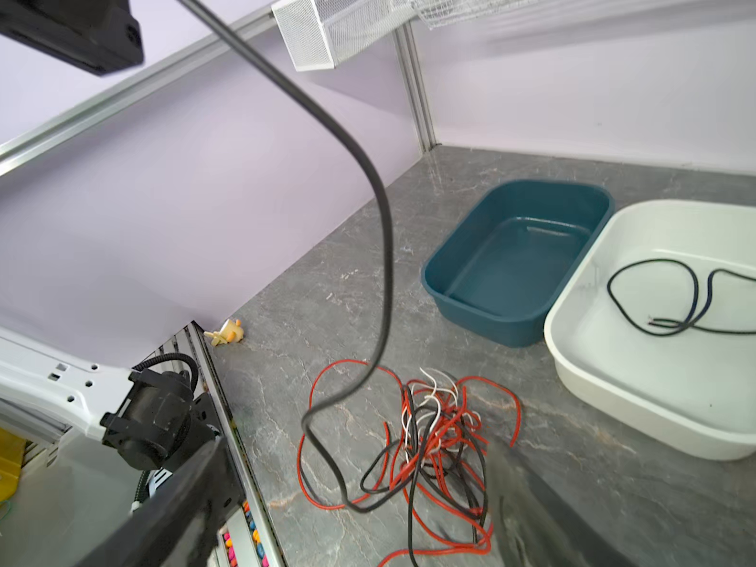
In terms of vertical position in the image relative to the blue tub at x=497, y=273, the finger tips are further down.
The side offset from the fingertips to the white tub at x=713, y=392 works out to 0.32m to the right.
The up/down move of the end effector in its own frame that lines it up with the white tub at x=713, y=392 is 0.13m down.
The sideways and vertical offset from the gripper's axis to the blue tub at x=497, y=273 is 0.21m to the right and 0.12m down.
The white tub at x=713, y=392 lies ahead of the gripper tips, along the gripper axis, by 0.14m.
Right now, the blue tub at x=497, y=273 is 0.43m from the gripper tips.
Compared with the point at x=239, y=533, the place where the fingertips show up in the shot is higher.
